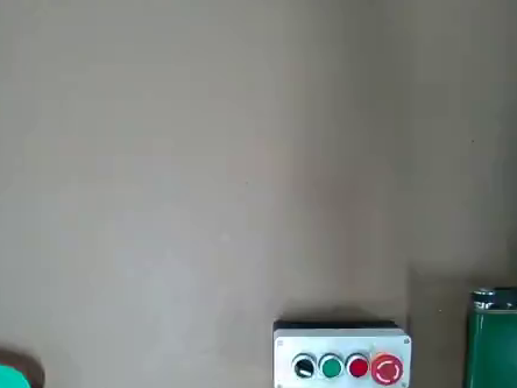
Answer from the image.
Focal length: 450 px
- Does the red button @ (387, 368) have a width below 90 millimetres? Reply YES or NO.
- YES
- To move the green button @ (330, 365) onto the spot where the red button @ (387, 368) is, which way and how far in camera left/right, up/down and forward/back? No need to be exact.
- 68 millimetres to the right, 3 millimetres down, 6 millimetres back
